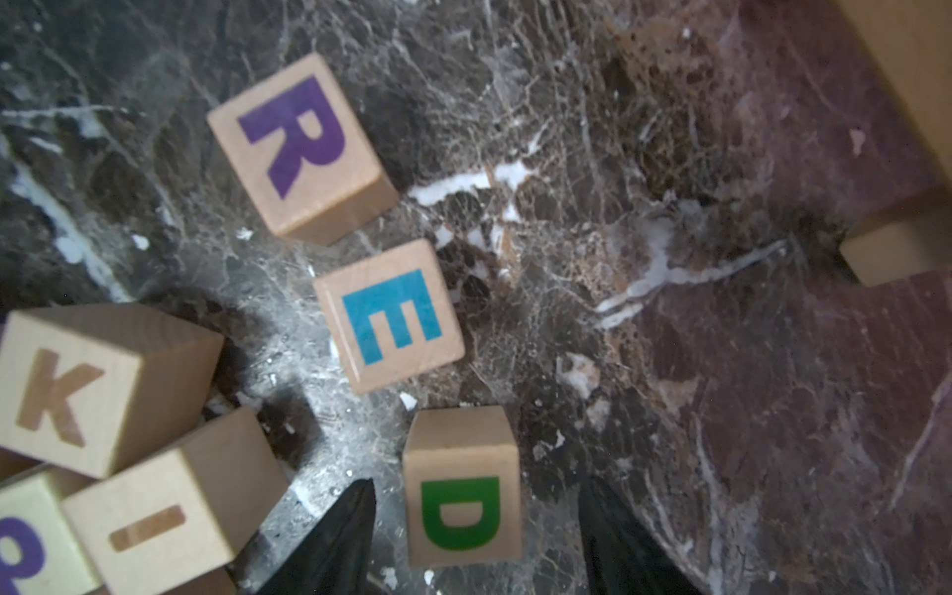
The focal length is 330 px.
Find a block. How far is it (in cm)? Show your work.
Location: (289, 133)
Edge pixels: (246, 190), (360, 125)
Size in pixels = sqrt((360 - 246)**2 + (190 - 125)**2) = 131 px
Actual size ~ 2.9 cm
Depth = focal length * actual size / size in pixels = 330 * 2.9 / 131 = 7.3 cm
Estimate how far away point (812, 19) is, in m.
0.110
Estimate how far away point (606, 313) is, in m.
0.114
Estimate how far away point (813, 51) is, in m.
0.111
